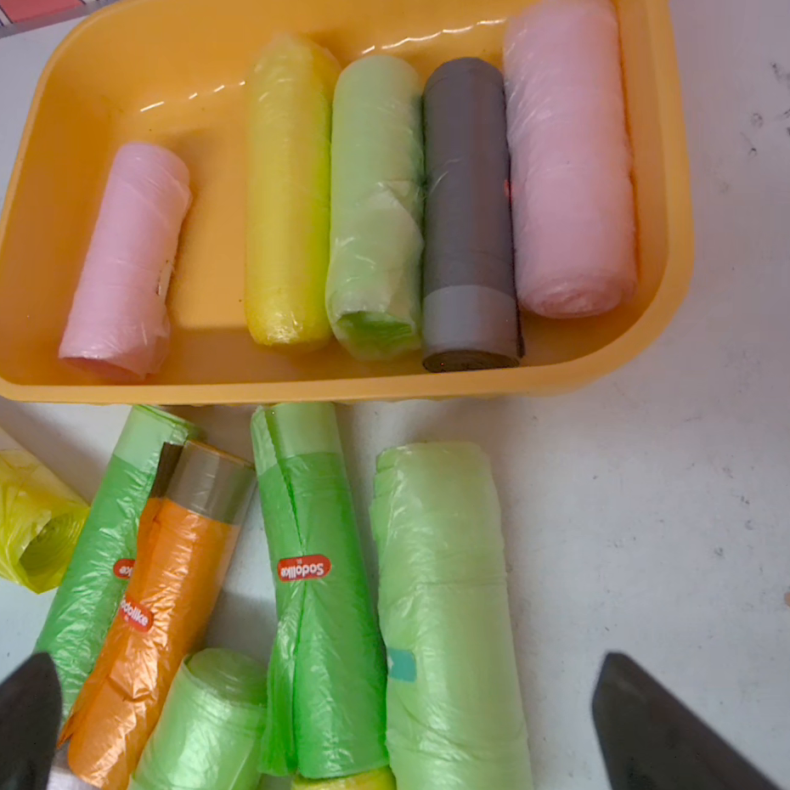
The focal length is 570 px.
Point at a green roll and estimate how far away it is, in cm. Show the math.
Location: (457, 731)
Edge pixels: (388, 661), (512, 646)
Size in pixels = sqrt((512 - 388)**2 + (661 - 646)**2) = 125 px
Actual size ~ 4.8 cm
Distance from the camera = focal length * actual size / size in pixels = 570 * 4.8 / 125 = 21.9 cm
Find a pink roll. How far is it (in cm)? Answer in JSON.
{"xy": [565, 76], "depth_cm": 26.6}
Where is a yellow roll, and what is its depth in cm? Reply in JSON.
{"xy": [21, 516], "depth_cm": 30.8}
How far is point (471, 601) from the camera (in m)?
0.221
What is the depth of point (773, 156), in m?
0.270
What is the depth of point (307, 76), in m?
0.319
